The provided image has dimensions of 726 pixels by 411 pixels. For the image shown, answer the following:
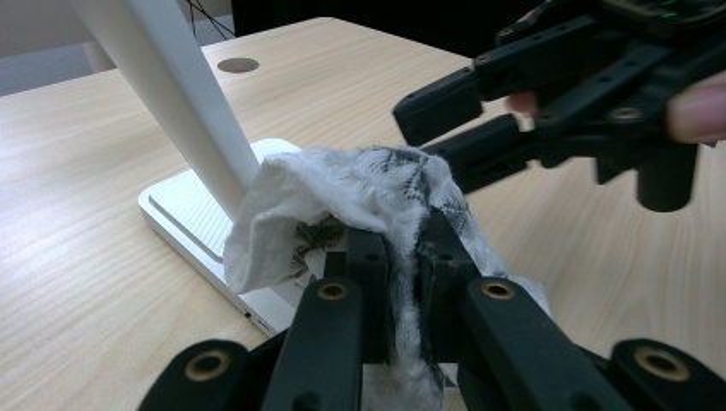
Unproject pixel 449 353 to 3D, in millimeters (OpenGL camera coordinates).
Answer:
(19, -32, -80)

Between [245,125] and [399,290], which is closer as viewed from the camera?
[399,290]

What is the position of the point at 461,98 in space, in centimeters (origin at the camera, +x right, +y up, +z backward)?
(4.7, 5.1, -17.5)

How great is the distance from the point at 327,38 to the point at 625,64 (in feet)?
1.612

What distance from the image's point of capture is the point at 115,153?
300mm

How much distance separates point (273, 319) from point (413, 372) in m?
0.117

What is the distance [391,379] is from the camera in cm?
8.5

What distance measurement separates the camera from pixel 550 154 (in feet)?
0.449

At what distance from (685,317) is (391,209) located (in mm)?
233

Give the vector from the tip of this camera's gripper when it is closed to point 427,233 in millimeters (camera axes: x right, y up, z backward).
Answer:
(6, 1, 25)

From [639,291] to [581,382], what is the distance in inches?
9.23

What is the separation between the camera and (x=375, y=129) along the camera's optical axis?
358 mm

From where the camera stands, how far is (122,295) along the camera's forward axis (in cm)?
20.3

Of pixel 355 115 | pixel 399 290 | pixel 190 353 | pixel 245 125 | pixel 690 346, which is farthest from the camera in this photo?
pixel 355 115

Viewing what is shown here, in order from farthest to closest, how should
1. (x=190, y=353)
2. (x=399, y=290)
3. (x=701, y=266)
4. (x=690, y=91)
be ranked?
(x=701, y=266) → (x=690, y=91) → (x=399, y=290) → (x=190, y=353)

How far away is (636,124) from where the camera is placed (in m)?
0.116

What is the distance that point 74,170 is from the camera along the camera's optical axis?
28.0 centimetres

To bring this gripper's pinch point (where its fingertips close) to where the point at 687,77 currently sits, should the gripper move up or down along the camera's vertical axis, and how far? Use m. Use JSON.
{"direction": "up", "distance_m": 0.048}

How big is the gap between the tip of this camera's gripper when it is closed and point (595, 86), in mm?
87

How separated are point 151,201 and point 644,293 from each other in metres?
0.315

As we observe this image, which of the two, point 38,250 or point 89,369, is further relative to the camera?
point 38,250

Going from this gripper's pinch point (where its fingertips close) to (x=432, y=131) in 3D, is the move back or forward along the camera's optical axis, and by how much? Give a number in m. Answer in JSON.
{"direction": "forward", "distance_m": 0.070}

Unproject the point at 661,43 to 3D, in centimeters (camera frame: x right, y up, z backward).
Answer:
(10.0, 5.4, -12.3)

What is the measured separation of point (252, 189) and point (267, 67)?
1.254 ft

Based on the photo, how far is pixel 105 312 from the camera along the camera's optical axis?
7.67 inches

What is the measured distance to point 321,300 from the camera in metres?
0.068

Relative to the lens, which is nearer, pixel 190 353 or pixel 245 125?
pixel 190 353
